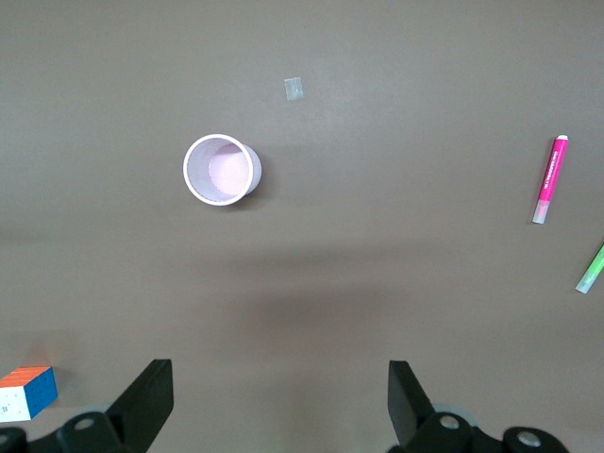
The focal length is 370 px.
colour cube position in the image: (27, 393)
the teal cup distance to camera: Teal cup not found
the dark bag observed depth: Not in the image
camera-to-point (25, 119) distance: 21.5 in
